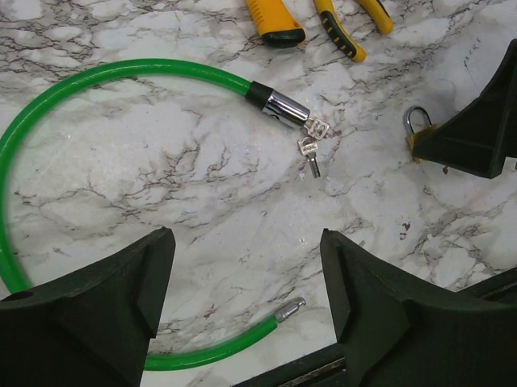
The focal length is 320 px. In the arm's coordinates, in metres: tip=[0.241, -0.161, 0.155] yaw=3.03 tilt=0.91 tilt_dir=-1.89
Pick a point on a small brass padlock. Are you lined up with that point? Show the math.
Small brass padlock: pixel (414, 137)
Spot straight below the gripper: (214, 220)
Error right in the image ≈ 0.201 m
Error up in the image ≈ 0.082 m
Image right, in the arm's axes = (cos(yaw), sin(yaw)) = (cos(3.03), sin(3.03)) = (-0.994, 0.111)
Image up, in the arm's axes = (-sin(yaw), cos(yaw)) = (-0.111, -0.994)
Move = error right × image right + error up × image up = 0.201 × (-0.994, 0.111) + 0.082 × (-0.111, -0.994) = (-0.209, -0.059) m
Goal = tip + move = (0.241, -0.161) + (-0.209, -0.059) = (0.032, -0.220) m
Distance to move = √((-0.209)² + (-0.059)²) = 0.217 m
Lined up (within 0.02 m)? 0.217 ≥ 0.02, so no
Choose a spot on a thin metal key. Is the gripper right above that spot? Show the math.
Thin metal key: pixel (308, 145)
Spot straight below the gripper: (214, 220)
Error right in the image ≈ 0.089 m
Error up in the image ≈ 0.070 m
Image right, in the arm's axes = (cos(yaw), sin(yaw)) = (cos(3.03), sin(3.03)) = (-0.994, 0.111)
Image up, in the arm's axes = (-sin(yaw), cos(yaw)) = (-0.111, -0.994)
Move = error right × image right + error up × image up = 0.089 × (-0.994, 0.111) + 0.070 × (-0.111, -0.994) = (-0.096, -0.060) m
Goal = tip + move = (0.241, -0.161) + (-0.096, -0.060) = (0.145, -0.221) m
Distance to move = √((-0.096)² + (-0.060)²) = 0.113 m
Lined up (within 0.02 m)? 0.113 ≥ 0.02, so no
